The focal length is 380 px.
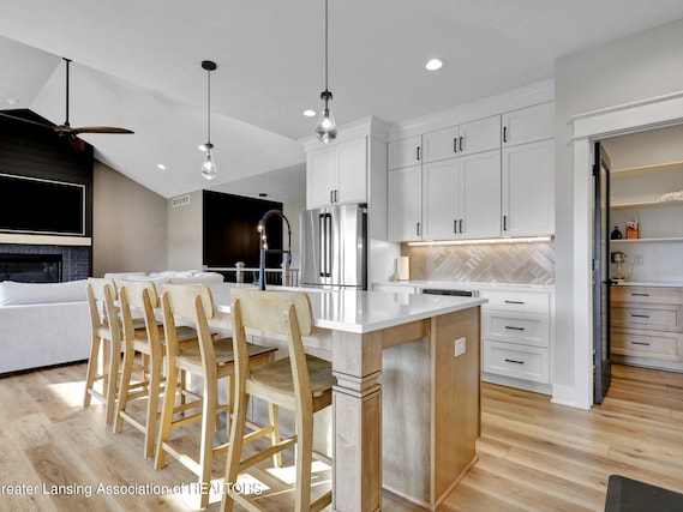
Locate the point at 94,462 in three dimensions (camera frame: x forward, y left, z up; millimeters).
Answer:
(2072, 1369, -1143)

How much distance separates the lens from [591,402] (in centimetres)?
286

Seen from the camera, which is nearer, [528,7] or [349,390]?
[349,390]

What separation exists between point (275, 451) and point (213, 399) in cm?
37

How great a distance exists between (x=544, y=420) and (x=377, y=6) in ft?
9.76

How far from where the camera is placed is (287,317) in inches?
54.4

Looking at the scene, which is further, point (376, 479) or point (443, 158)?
point (443, 158)

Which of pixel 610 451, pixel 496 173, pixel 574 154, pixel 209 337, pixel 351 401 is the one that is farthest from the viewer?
pixel 496 173

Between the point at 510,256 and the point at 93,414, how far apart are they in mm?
3885

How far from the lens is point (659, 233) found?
4054mm

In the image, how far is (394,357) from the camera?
1.83 m

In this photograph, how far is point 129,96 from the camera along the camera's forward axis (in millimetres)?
5877

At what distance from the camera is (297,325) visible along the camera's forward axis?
1384 millimetres

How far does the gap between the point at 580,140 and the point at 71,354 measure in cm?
515

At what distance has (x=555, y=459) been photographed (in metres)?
2.11

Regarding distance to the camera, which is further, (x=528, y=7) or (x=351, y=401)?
(x=528, y=7)

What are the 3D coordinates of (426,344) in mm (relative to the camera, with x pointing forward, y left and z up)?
(1713, -384, -401)

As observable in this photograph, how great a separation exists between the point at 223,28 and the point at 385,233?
256 cm

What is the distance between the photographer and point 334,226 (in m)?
4.39

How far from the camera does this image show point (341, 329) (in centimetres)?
135

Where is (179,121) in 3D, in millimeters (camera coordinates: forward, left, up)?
(6028, 2604, 2157)

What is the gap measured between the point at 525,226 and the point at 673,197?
171cm

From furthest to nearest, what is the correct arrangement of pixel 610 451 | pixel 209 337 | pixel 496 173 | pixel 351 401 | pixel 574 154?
pixel 496 173 → pixel 574 154 → pixel 610 451 → pixel 209 337 → pixel 351 401
